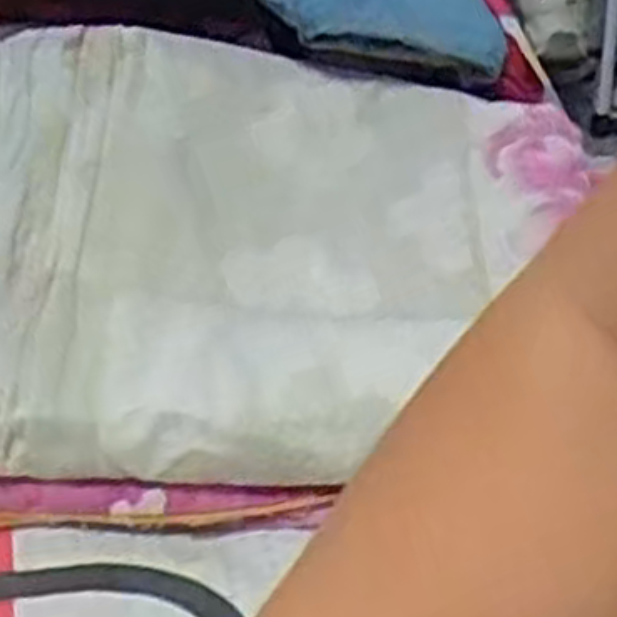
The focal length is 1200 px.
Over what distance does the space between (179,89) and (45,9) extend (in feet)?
0.364

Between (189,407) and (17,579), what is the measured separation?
0.108m

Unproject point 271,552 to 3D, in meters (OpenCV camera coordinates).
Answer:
(-0.017, 0.116, 0.572)

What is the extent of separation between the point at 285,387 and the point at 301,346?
30 mm

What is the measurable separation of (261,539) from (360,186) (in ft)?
0.717

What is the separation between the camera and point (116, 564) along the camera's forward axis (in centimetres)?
55.8

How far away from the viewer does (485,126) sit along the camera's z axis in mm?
723

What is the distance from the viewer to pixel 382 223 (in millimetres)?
672

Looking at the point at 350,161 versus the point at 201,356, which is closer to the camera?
the point at 201,356

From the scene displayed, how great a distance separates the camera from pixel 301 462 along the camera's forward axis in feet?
1.883

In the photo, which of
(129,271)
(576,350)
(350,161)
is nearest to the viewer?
(576,350)

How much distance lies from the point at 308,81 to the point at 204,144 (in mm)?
88

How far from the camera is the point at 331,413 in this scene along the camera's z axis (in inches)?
22.57

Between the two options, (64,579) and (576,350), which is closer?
(576,350)

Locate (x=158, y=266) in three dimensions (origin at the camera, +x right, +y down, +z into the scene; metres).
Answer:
(-0.077, -0.022, 0.616)

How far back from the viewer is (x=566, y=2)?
6.178 feet

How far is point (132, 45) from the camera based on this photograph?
700 mm

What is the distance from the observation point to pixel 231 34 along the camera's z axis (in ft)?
2.452

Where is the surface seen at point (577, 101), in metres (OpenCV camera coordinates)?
(0.456, -0.352, 2.017)

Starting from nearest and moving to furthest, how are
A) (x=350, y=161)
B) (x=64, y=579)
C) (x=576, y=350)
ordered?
(x=576, y=350) < (x=64, y=579) < (x=350, y=161)

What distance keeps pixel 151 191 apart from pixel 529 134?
0.232m

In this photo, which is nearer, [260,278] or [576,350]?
[576,350]

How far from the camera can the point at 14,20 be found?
0.733 m
